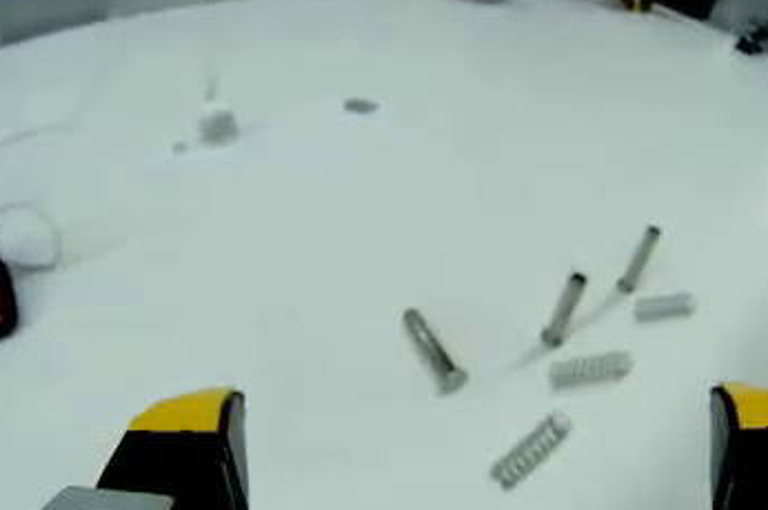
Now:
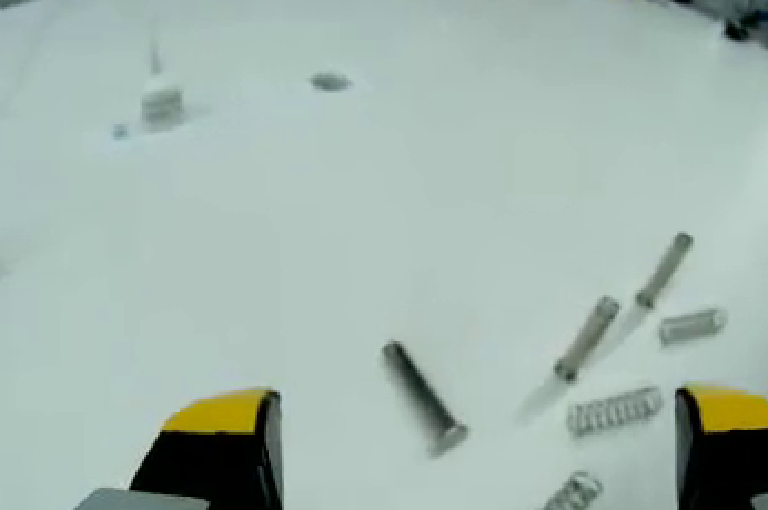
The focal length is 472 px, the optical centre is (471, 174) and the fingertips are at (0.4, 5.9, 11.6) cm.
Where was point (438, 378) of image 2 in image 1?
[445, 335]
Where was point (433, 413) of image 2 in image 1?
[440, 362]
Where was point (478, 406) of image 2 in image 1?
[475, 359]
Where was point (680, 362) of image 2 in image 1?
[652, 336]
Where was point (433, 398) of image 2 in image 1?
[441, 350]
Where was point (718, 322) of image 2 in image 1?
[691, 305]
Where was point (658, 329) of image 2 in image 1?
[633, 308]
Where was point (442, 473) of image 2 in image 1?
[445, 411]
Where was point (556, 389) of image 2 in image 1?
[542, 350]
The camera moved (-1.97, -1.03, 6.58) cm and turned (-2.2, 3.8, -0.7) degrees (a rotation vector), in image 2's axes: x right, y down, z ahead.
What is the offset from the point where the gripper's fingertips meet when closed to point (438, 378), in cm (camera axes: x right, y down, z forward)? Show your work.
Match in image 1: (445, 335)
Lens distortion: too large to triangulate
Depth by eye ≈ 21.8 cm
Right of the camera ≈ -1.6 cm
Down from the camera ≈ 10.1 cm
Offset = (right, down, depth) - fingertips = (-1.6, 10.1, 21.8) - (0.4, 5.9, 11.6) = (-2.0, 4.2, 10.2) cm
If I closed now, would that point be between the fingertips? no
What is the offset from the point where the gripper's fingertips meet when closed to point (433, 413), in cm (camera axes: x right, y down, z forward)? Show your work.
Match in image 1: (440, 362)
Lens distortion: too large to triangulate
Depth by eye ≈ 19.1 cm
Right of the camera ≈ -1.7 cm
Down from the camera ≈ 10.7 cm
Offset = (right, down, depth) - fingertips = (-1.7, 10.7, 19.1) - (0.4, 5.9, 11.6) = (-2.1, 4.8, 7.5) cm
If I closed now, would that point be between the fingertips? no
